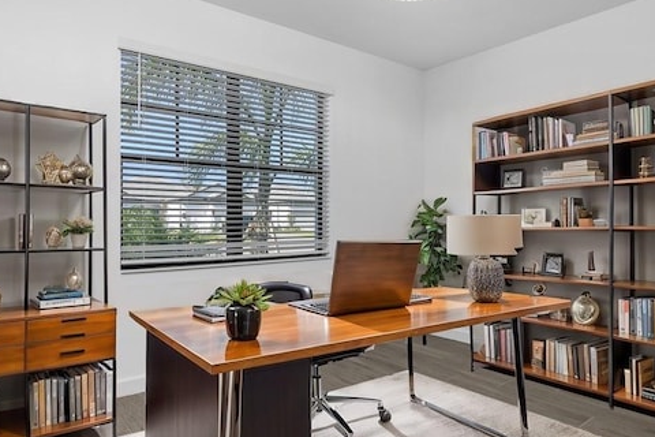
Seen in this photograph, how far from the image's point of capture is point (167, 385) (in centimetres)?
188

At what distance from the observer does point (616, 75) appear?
3674 millimetres

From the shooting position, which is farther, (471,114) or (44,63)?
(471,114)

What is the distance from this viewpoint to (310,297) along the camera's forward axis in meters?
2.86

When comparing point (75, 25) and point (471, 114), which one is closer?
point (75, 25)

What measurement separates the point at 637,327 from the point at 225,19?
369 centimetres

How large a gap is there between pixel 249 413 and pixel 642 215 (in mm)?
3249

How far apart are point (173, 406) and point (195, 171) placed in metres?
2.05

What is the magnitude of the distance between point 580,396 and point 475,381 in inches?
26.9

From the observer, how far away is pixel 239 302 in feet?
5.16

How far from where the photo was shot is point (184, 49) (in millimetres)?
3407

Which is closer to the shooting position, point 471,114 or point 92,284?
point 92,284

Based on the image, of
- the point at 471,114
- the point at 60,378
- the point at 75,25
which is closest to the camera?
the point at 60,378

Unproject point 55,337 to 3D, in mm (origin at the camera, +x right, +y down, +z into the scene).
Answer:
(-1400, 613, 2334)

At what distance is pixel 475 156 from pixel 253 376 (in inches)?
123

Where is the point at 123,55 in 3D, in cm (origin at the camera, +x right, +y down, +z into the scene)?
(-141, -113, 316)

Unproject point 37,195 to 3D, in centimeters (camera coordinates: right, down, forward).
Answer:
(-174, -14, 272)

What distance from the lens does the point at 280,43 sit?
3983mm

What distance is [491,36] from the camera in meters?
4.22

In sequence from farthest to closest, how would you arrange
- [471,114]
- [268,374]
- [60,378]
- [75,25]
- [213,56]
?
[471,114] → [213,56] → [75,25] → [60,378] → [268,374]

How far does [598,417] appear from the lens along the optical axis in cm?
293

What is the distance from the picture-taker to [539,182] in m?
4.07

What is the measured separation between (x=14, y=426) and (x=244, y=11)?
3190mm
